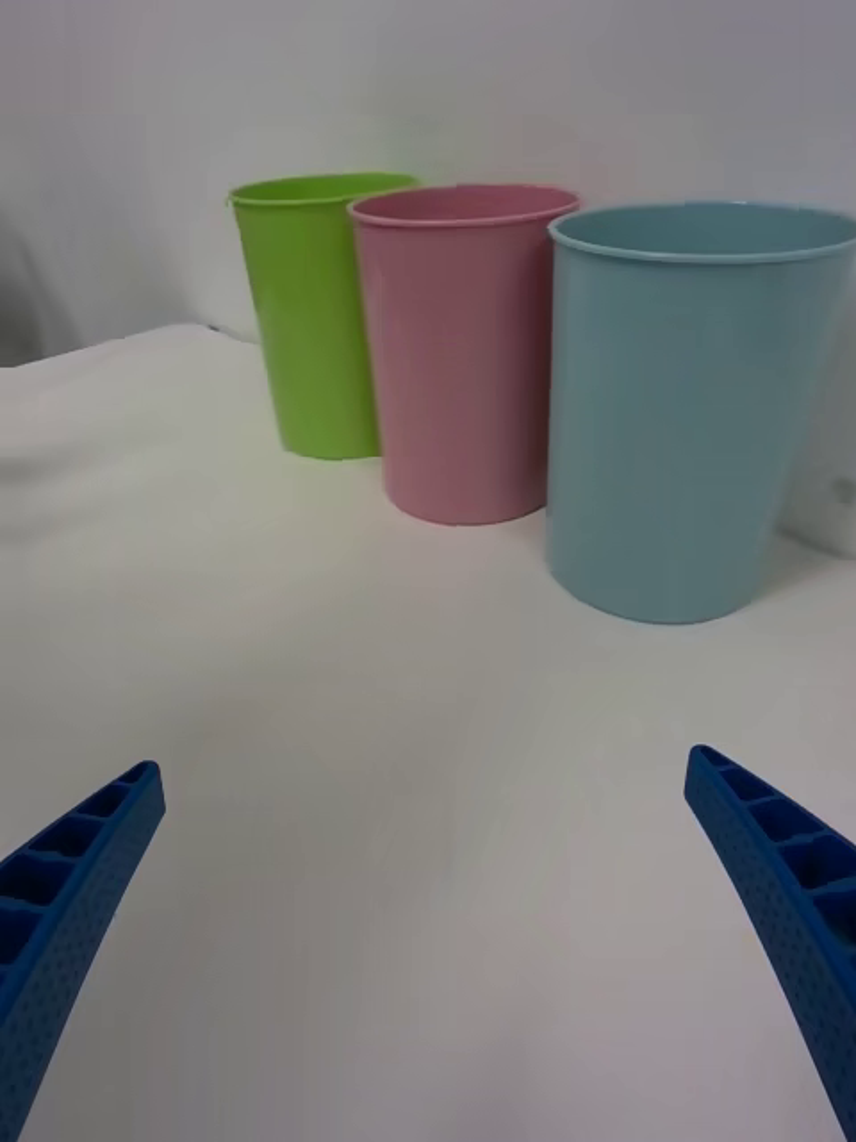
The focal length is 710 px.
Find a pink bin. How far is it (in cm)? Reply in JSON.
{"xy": [455, 307], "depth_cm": 45.2}
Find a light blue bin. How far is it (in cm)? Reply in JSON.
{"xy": [685, 375], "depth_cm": 35.0}
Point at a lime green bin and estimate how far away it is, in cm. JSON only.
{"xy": [298, 252], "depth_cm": 55.1}
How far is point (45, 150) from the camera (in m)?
1.161
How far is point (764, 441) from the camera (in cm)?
37.2
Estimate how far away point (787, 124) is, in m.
0.412
